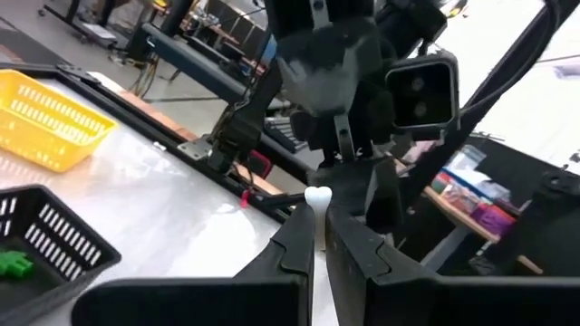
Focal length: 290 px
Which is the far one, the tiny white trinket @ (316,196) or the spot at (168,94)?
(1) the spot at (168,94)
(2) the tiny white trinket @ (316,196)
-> 1
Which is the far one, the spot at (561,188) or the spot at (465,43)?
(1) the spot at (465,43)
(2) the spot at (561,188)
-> 1
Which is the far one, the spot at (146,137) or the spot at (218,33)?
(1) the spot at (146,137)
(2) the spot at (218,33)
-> 2
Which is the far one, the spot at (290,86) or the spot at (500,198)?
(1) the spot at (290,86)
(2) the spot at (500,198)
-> 2
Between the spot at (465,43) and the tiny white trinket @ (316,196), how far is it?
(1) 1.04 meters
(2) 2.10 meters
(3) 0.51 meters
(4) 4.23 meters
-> 4
